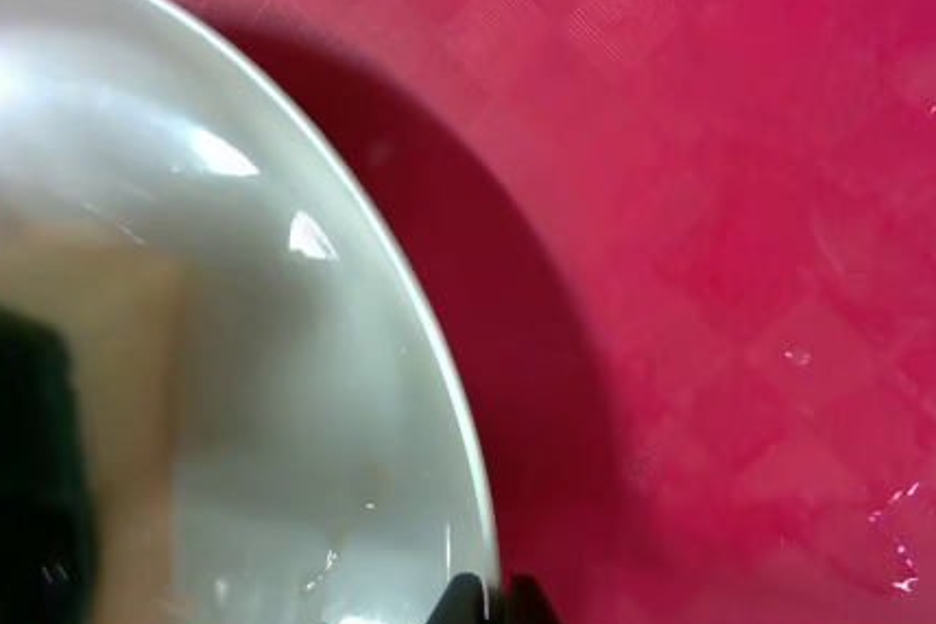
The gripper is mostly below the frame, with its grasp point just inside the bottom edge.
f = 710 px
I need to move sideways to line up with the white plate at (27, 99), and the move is 3.1 inches left.
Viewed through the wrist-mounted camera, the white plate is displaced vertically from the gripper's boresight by 2.4 inches up.
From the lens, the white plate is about 4.6 inches away.
